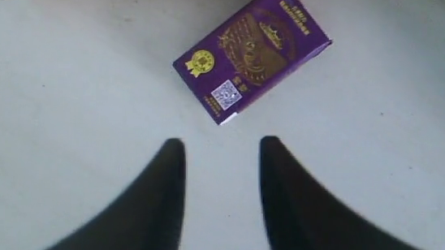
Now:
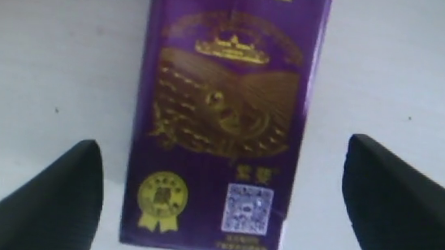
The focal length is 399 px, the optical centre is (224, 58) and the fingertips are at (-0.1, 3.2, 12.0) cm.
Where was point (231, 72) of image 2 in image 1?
[264, 41]
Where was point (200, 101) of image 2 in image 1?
[244, 42]
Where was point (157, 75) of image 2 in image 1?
[239, 19]
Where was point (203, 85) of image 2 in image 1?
[250, 37]
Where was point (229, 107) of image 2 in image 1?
[253, 53]
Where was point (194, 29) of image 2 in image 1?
[264, 16]
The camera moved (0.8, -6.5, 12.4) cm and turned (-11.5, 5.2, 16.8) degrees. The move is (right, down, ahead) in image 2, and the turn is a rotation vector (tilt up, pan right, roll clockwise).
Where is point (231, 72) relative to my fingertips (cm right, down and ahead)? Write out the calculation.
Same point in image 1: (264, 41)
Lens distortion: small
With the camera's turn undone = (264, 41) rotated by (11.5, -5.2, -16.8) degrees = (210, -46)
Shift in y = -46 − 72 = -118 px
Pixels from centre = -46 − 58 = -104 px
Depth = (focal length × move down − pixels from centre × move ahead) ÷ shift = (399 × (-6.5) − (-104) × 12.4) ÷ (-118) = (-2593.5 − (-1289.6)) ÷ (-118) = -1303.9 ÷ (-118) = 11.1 cm
Right of the camera = (x − centre x) × depth ÷ focal length = (231 − 224) × 11.1 ÷ 399 = 0.2 cm
Down from the camera = (y − centre y) × depth ÷ focal length = (72 − 58) × 11.1 ÷ 399 = 0.4 cm
From the fingertips = (right, down, depth) − fingertips = (0.2, 0.4, 11.1) − (-0.1, 3.2, 12.0) = (0.3, -2.8, -0.9) cm
Between the fingers? no
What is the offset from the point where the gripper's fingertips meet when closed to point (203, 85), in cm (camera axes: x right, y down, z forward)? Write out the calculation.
Same point in image 1: (250, 37)
Lens distortion: small
With the camera's turn undone = (250, 37) rotated by (11.5, -5.2, -16.8) degrees = (195, -46)
Shift in y = -46 − 85 = -131 px
Pixels from centre = -46 − 58 = -104 px
Depth = (focal length × move down − pixels from centre × move ahead) ÷ shift = (399 × (-6.5) − (-104) × 12.4) ÷ (-131) = (-2593.5 − (-1289.6)) ÷ (-131) = -1303.9 ÷ (-131) = 10.0 cm
Right of the camera = (x − centre x) × depth ÷ focal length = (203 − 224) × 10.0 ÷ 399 = -0.5 cm
Down from the camera = (y − centre y) × depth ÷ focal length = (85 − 58) × 10.0 ÷ 399 = 0.7 cm
From the fingertips = (right, down, depth) − fingertips = (-0.5, 0.7, 10.0) − (-0.1, 3.2, 12.0) = (-0.4, -2.5, -2.0) cm
Between the fingers? no
